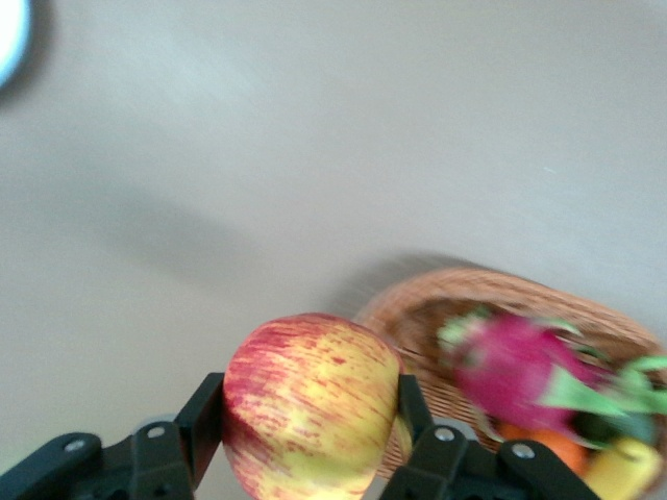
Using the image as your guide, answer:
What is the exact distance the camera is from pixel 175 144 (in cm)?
42.2

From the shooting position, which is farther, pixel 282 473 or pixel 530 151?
pixel 530 151

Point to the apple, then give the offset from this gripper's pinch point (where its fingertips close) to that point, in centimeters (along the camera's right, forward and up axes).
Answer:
(311, 404), offset (0.3, -4.4, 1.7)

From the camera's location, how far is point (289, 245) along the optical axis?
1.430 ft

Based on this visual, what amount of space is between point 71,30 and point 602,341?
61.7 cm

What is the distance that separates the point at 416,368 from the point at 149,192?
344 millimetres

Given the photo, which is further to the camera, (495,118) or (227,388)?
(495,118)

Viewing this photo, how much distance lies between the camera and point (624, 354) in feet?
1.29

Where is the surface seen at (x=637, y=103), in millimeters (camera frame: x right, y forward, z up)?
(299, 398, 150)

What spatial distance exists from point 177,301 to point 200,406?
0.35m

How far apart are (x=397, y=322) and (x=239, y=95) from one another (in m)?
0.28

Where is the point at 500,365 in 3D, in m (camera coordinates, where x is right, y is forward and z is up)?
(0.139, 0.340, -0.094)

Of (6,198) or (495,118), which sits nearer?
(495,118)

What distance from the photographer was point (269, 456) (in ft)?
0.39

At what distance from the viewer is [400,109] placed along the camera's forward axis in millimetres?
408

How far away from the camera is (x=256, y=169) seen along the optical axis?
0.42 meters

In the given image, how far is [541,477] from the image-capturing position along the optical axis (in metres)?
0.09

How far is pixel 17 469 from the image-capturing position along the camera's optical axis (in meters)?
0.10
